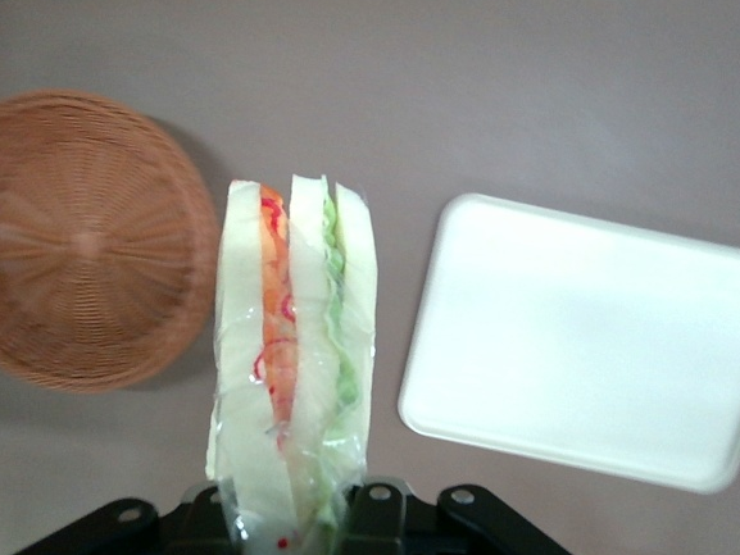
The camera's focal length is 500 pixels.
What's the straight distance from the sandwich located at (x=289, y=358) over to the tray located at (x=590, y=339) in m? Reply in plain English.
My estimate is 0.486 meters.
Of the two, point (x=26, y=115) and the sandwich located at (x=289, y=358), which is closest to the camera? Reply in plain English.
The sandwich located at (x=289, y=358), by the look of it.
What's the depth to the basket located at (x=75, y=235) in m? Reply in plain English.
0.518 meters.
